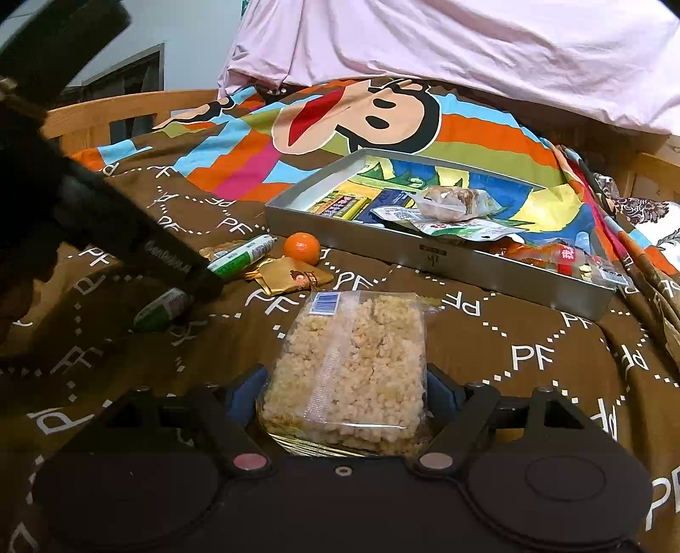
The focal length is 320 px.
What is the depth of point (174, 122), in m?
0.527
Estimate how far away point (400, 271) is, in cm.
27.6
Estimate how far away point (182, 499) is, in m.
0.041
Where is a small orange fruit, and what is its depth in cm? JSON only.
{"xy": [301, 246], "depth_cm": 27.5}
